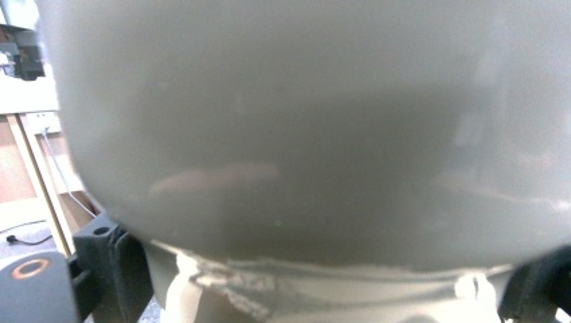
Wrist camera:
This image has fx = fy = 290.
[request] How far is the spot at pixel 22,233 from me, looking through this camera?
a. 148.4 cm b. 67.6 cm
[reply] a
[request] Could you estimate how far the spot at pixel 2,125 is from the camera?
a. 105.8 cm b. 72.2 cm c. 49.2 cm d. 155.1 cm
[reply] a
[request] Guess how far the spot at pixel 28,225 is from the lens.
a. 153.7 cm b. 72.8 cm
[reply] a
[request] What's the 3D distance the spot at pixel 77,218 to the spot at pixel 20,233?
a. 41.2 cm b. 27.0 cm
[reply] a
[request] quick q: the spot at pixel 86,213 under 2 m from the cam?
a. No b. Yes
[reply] b
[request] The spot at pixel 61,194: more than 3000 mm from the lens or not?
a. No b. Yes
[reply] a
